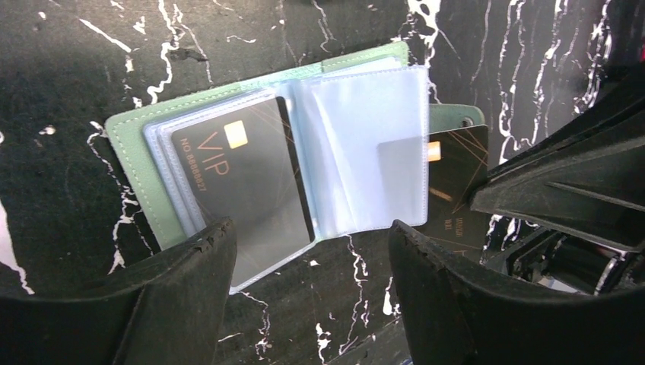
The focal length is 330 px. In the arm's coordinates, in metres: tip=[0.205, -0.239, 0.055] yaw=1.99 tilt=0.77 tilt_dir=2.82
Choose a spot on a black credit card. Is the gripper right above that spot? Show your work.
Black credit card: pixel (236, 148)
Where the gripper would land: (283, 205)
Offset right in the image: about -0.023 m
Offset up in the image: about 0.033 m
Image right, in the arm's axes = (cos(yaw), sin(yaw)) = (cos(1.99), sin(1.99)) = (-0.407, 0.913)
Image up, in the arm's axes = (-sin(yaw), cos(yaw)) = (-0.913, -0.407)
Move = offset right * image right + offset up * image up = -0.023 * (-0.407, 0.913) + 0.033 * (-0.913, -0.407) = (-0.021, -0.034) m
New position = tip + move = (0.205, -0.239) + (-0.021, -0.034) = (0.184, -0.273) m
Distance to move = sqrt((-0.021)^2 + (-0.034)^2) = 0.040 m
Lined up (within 0.02 m)? 0.040 >= 0.02, so no
